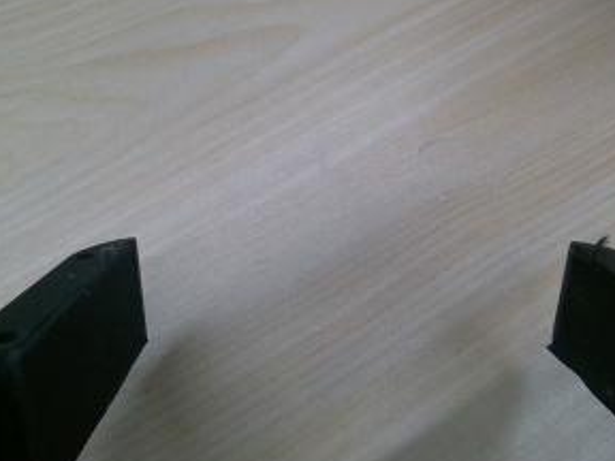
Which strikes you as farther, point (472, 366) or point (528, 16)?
point (528, 16)

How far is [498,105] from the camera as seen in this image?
5.52 inches

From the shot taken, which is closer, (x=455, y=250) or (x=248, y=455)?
(x=248, y=455)

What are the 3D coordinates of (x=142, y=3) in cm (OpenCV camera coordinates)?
(-5.6, -7.7, 15.7)

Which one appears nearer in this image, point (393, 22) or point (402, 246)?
point (402, 246)

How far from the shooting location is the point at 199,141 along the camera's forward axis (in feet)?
0.431

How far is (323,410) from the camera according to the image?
0.328ft

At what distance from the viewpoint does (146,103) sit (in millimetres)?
137

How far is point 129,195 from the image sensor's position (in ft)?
0.403

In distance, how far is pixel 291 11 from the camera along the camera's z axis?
157 mm

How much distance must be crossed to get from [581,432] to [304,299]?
0.220 feet

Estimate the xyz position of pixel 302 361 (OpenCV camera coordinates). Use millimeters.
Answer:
(-1, 30, 104)

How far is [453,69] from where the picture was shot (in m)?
0.146

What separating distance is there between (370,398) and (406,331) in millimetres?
18

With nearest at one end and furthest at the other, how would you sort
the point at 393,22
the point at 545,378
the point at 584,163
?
the point at 545,378
the point at 584,163
the point at 393,22

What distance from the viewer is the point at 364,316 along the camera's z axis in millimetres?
110

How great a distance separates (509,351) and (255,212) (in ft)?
0.231

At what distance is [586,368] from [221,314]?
0.076m

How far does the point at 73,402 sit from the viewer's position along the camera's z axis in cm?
6.8

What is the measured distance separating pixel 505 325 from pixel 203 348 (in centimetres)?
7.1

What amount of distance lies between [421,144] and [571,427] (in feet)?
0.261

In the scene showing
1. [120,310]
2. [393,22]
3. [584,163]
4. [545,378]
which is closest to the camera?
[120,310]

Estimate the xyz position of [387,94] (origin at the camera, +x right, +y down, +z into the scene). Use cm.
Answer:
(2.4, -4.1, 14.1)
